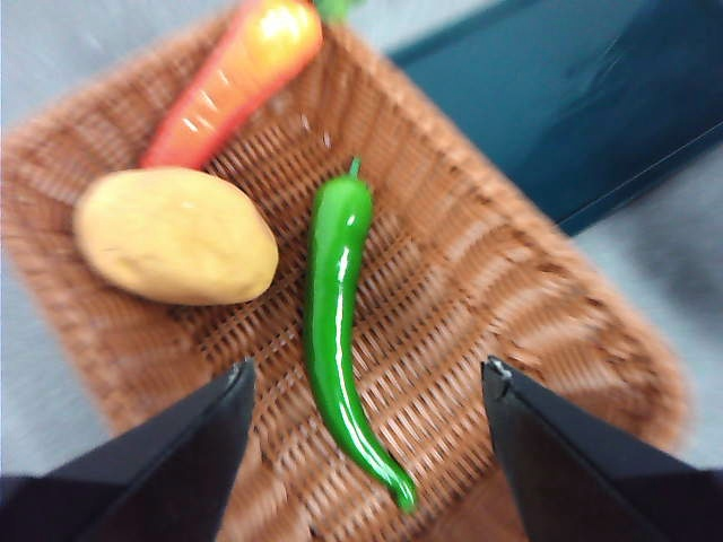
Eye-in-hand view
Along the hand's own axes, what displacement gets it to the pepper at (342, 203) (centimetres)?
1.3 cm left, 1.4 cm up, 13.5 cm forward.
Would a 9 cm advance of the TCP along its approach vector fall short of the brown woven wicker basket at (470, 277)?
Yes.
Measure the sideways offset of the brown woven wicker basket from the jaws. Give it in centimetres.
5.2 cm right.
